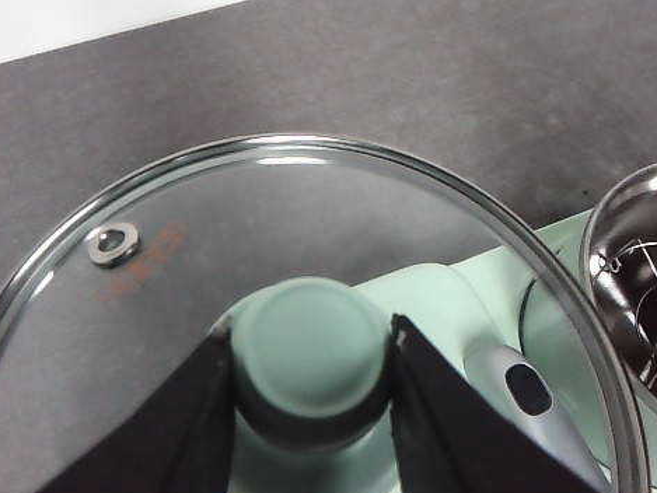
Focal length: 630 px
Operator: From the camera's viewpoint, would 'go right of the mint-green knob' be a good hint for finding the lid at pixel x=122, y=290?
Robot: No.
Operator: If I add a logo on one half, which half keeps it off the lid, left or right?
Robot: Right.
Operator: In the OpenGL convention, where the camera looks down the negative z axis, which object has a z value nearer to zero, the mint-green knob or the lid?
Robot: The mint-green knob.
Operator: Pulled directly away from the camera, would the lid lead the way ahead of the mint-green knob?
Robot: Yes.
